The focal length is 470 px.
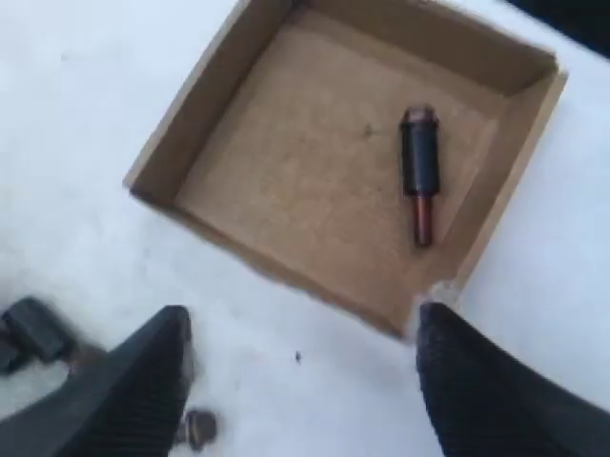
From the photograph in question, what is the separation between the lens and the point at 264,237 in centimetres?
25.1

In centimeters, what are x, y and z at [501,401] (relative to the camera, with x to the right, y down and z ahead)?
(3.2, 3.1, 7.6)

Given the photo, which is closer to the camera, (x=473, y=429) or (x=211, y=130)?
(x=473, y=429)

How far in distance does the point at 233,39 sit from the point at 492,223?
0.156m

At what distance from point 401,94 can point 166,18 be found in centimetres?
14.5

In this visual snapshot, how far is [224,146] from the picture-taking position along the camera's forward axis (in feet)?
0.851

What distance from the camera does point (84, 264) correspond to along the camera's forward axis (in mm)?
251

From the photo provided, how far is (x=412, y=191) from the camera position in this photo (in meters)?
0.241

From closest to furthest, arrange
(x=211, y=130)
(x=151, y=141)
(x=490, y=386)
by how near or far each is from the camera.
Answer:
(x=490, y=386)
(x=151, y=141)
(x=211, y=130)

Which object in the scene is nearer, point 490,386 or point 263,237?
point 490,386

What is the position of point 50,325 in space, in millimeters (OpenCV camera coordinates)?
(-127, 59, 236)

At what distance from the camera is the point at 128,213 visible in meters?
0.255

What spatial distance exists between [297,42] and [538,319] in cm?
20.0

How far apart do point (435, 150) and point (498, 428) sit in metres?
0.182

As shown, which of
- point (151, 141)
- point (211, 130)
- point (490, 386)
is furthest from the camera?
point (211, 130)

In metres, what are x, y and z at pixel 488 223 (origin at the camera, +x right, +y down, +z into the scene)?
(0.083, 0.007, 0.212)

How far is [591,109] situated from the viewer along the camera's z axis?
0.262 meters

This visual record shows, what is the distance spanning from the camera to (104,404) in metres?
0.073

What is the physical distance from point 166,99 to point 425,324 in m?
0.209

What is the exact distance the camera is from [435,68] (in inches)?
10.36

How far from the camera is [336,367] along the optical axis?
9.58 inches

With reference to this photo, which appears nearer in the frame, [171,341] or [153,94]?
[171,341]

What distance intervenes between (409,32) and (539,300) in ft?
0.526
